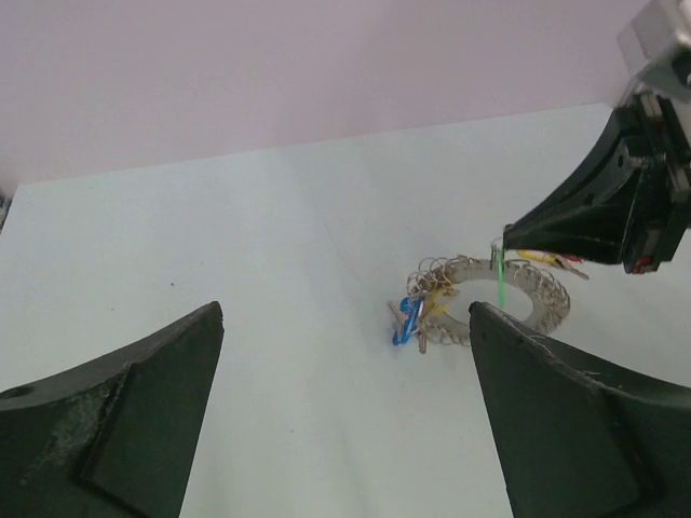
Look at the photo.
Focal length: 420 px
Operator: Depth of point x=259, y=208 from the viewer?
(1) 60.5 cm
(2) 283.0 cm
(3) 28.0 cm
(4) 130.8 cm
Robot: (1) 60.5 cm
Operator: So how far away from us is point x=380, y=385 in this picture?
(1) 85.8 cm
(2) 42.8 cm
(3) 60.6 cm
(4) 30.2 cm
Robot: (2) 42.8 cm
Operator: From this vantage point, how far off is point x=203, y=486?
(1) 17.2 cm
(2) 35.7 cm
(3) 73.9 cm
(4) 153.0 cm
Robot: (2) 35.7 cm
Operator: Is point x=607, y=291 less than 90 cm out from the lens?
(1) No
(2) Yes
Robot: (2) Yes
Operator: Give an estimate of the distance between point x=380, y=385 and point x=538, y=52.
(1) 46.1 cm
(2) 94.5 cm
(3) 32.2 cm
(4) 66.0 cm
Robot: (4) 66.0 cm
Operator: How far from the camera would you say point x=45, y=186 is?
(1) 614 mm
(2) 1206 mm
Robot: (1) 614 mm
